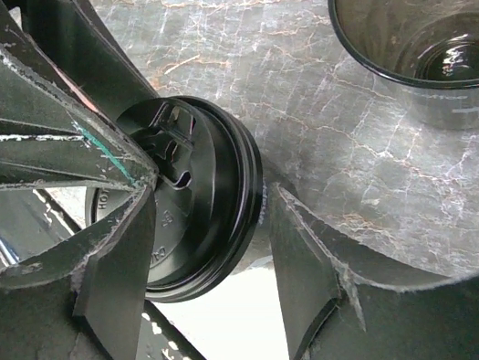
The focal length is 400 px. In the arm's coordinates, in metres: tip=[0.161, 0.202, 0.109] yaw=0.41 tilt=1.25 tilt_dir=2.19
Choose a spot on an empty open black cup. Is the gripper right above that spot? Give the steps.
Empty open black cup: pixel (460, 31)
Where the gripper would land: (211, 195)
Error right in the image: about 0.096 m
Error up in the image: about 0.096 m
Image right, in the arm's axes = (cos(yaw), sin(yaw)) = (cos(0.41), sin(0.41)) = (0.917, 0.399)
Image up, in the arm's axes = (-sin(yaw), cos(yaw)) = (-0.399, 0.917)
Move = error right * image right + error up * image up = 0.096 * (0.917, 0.399) + 0.096 * (-0.399, 0.917) = (0.050, 0.126) m
Target = tip + move = (0.161, 0.202) + (0.050, 0.126) = (0.211, 0.328) m
Length of the move = sqrt(0.050^2 + 0.126^2) = 0.136 m
Lined up (within 0.02 m)? 0.136 >= 0.02, so no
